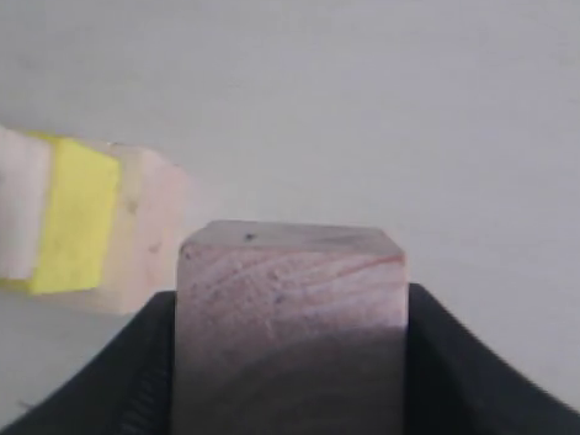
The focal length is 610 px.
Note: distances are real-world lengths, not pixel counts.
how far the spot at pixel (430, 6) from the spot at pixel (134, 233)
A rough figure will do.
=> Estimated: 22 centimeters.
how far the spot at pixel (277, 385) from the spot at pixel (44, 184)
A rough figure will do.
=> Estimated: 16 centimeters.
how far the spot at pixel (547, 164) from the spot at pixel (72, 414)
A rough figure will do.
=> Estimated: 33 centimeters.
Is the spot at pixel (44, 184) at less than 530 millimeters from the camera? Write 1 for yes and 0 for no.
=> 1
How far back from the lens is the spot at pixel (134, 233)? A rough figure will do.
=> The depth is 28 centimeters.
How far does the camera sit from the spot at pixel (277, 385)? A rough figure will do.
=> About 8 centimeters.
